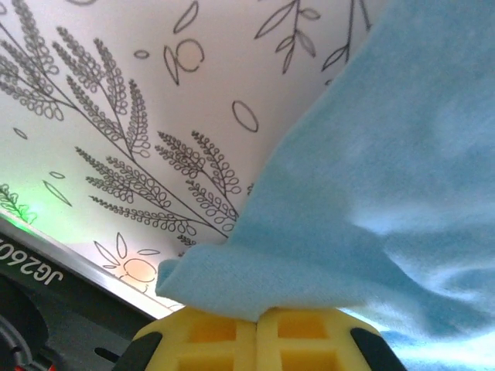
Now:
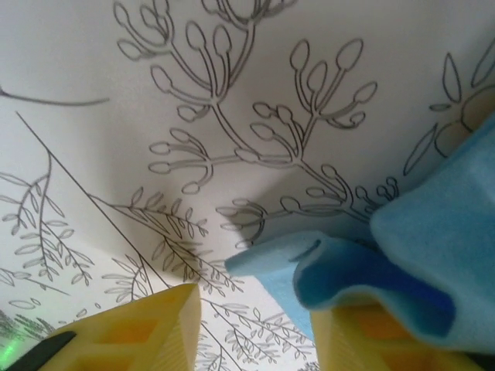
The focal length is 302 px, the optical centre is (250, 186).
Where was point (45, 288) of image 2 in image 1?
out of view
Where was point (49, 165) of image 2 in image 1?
out of view
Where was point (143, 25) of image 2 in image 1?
out of view
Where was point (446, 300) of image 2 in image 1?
moved
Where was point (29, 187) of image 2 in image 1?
out of view
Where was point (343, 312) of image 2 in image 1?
on the gripper
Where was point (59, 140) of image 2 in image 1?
out of view
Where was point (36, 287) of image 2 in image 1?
out of view
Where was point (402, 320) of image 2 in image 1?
on the gripper
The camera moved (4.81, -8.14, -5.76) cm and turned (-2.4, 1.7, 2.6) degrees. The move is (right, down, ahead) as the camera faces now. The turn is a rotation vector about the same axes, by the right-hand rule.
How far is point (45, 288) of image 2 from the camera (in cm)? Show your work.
Same point in image 1: out of view, so can't triangulate
Depth by eye ≈ 10.5 cm
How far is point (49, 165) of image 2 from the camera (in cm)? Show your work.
Same point in image 1: out of view, so can't triangulate
Depth by eye ≈ 7.6 cm
